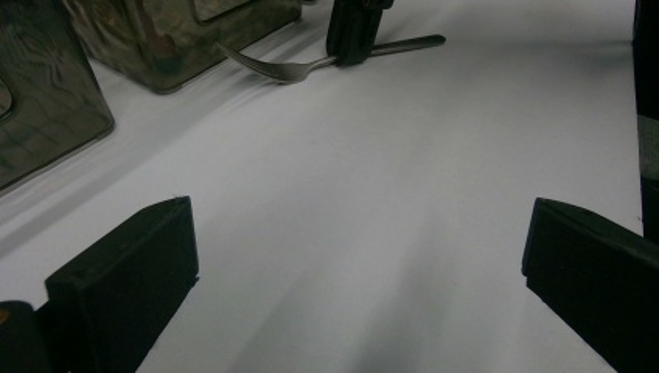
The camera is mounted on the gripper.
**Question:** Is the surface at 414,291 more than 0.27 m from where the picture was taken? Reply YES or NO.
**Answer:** NO

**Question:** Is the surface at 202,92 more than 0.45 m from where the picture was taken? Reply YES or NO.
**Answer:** NO

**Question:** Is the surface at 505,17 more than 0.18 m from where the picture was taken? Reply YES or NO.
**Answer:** YES

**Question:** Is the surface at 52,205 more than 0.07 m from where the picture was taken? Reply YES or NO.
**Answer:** YES

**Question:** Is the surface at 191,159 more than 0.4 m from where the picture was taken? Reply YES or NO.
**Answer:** NO

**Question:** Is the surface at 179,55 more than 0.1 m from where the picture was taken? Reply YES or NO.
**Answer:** YES

